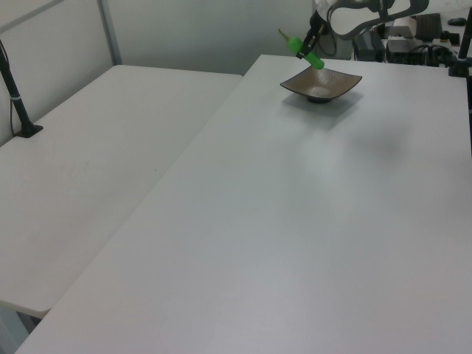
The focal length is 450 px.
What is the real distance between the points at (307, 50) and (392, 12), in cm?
35.1
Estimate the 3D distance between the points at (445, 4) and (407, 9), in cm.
8.0
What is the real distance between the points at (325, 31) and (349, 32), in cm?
19.4
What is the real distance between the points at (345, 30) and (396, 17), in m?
0.132
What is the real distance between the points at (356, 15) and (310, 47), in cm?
25.0
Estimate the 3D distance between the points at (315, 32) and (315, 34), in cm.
0.5
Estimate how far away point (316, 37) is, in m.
1.351
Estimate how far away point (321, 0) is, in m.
1.271
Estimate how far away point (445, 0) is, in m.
0.998
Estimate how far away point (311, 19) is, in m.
1.334
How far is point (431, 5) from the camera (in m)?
1.014
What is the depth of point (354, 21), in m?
1.121
